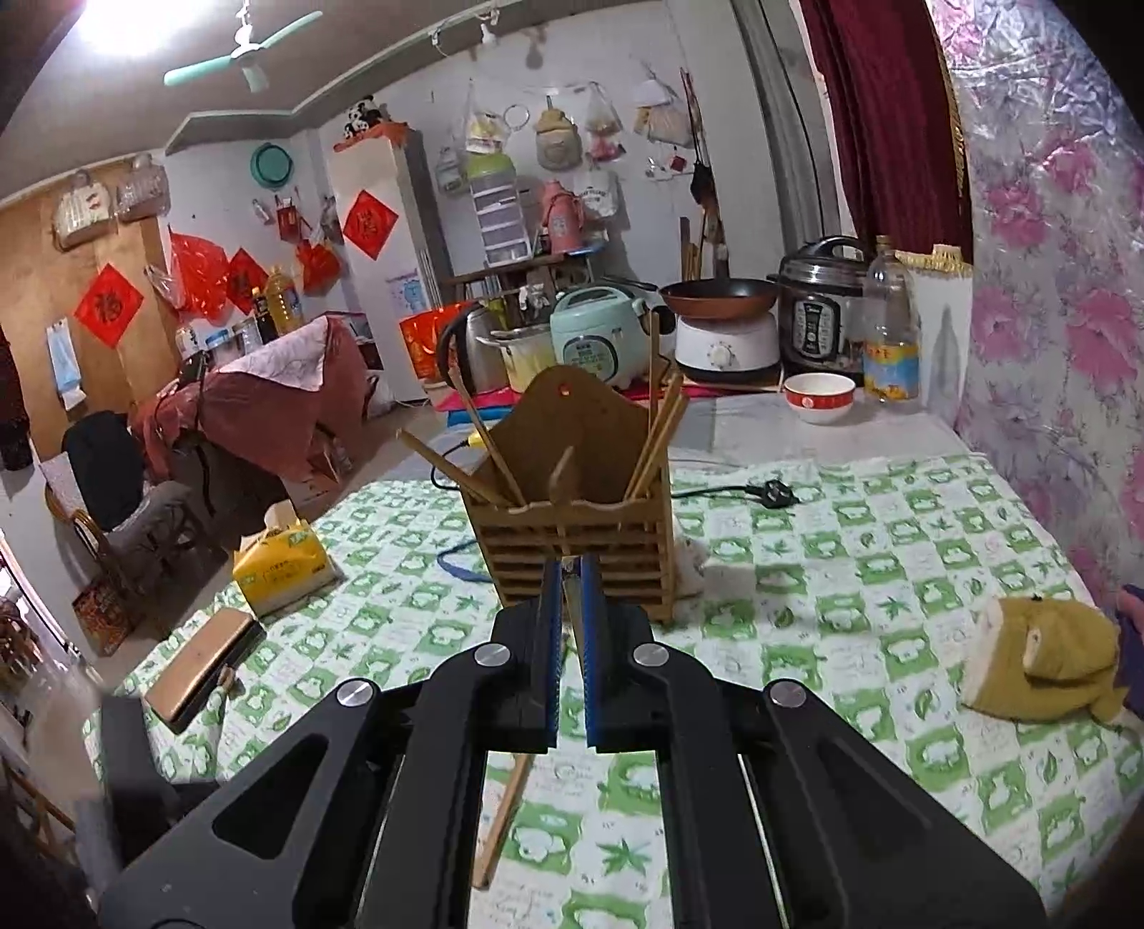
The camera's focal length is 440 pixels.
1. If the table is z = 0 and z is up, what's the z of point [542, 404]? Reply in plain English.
Measured up from the table, point [542, 404] is at 16.6 centimeters.
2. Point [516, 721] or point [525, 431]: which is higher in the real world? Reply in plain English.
Of point [516, 721] and point [525, 431], point [516, 721] is higher.
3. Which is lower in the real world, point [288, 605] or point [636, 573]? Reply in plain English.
The one that's lower is point [288, 605].
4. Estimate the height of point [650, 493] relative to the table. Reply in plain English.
Relative to the table, the height of point [650, 493] is 11.4 centimeters.
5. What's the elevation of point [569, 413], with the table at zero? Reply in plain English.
Measured up from the table, point [569, 413] is at 15.6 centimeters.
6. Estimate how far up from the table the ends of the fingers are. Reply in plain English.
The fingertips are 17.0 centimeters off the table.
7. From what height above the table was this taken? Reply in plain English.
The camera is 25.3 centimeters above the table.
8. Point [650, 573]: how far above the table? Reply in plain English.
Measured up from the table, point [650, 573] is at 5.0 centimeters.
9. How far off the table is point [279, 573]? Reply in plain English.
Point [279, 573] is 4.2 centimeters above the table.
